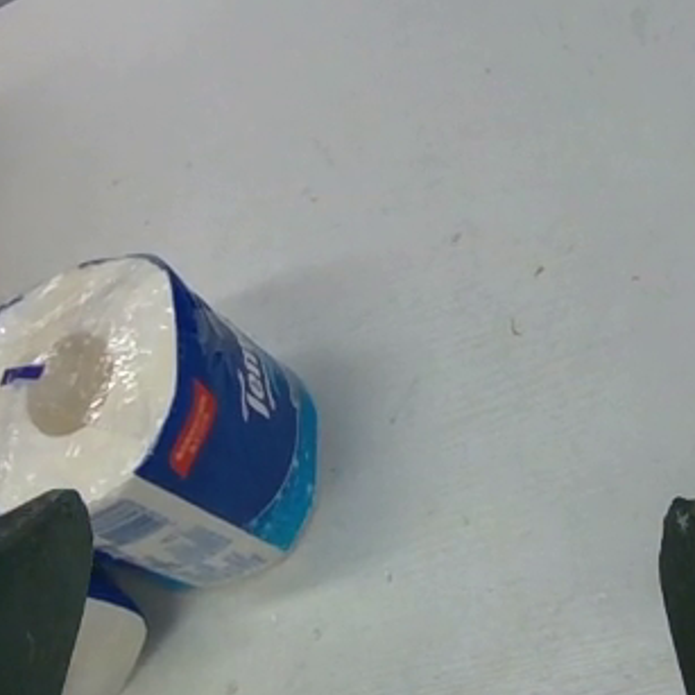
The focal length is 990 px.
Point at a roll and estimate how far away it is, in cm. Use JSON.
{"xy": [134, 406], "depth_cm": 34.3}
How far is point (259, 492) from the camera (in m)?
0.39
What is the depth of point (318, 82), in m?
0.53
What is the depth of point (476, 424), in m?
0.41
